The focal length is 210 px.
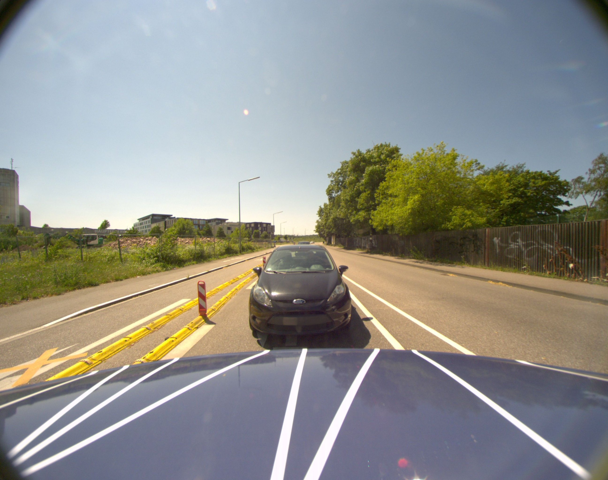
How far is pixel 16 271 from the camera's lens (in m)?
11.1

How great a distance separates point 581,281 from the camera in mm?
7170

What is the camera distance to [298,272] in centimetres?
585

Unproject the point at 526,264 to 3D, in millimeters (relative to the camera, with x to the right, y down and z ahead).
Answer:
(9427, 942, 9107)

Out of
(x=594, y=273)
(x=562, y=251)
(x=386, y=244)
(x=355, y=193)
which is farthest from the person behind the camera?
(x=355, y=193)

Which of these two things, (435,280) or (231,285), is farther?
(435,280)

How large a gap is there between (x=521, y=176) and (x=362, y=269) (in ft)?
184

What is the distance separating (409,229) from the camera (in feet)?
49.9

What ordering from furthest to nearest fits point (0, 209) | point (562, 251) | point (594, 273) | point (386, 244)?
point (386, 244), point (0, 209), point (562, 251), point (594, 273)

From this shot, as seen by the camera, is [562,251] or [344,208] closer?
[562,251]

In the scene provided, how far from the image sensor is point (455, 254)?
13.0 meters

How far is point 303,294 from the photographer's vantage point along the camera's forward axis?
3.19m

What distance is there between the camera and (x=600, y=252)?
676cm

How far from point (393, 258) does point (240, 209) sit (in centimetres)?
1699

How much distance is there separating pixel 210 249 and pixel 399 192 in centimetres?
1560

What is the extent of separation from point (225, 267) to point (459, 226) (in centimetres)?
1480

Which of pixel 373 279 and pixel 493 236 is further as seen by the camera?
pixel 493 236

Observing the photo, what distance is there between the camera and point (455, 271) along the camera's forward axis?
1074cm

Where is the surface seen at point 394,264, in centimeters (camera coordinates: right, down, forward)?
(641, 155, 1526)

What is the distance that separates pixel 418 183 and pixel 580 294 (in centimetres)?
933

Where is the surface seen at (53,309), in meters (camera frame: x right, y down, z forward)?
(-6.38, 1.71, 5.41)

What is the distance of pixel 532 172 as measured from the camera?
45111 millimetres

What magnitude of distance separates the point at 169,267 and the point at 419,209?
51.6ft
